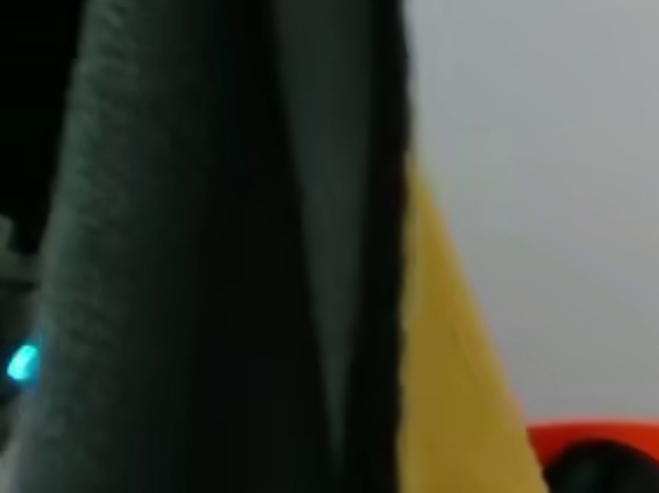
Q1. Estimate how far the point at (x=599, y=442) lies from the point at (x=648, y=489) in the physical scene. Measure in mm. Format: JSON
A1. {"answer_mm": 38}

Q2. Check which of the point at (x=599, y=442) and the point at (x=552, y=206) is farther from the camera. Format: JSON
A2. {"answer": "point at (x=552, y=206)"}

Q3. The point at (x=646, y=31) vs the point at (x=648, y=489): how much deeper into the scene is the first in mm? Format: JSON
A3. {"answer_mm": 160}

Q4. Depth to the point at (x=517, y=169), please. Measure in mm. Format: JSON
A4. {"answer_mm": 791}

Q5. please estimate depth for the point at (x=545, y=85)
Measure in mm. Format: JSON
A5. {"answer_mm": 799}

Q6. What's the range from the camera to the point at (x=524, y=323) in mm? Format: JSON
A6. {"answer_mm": 790}

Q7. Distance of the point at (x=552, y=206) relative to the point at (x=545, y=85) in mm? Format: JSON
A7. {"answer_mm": 67}

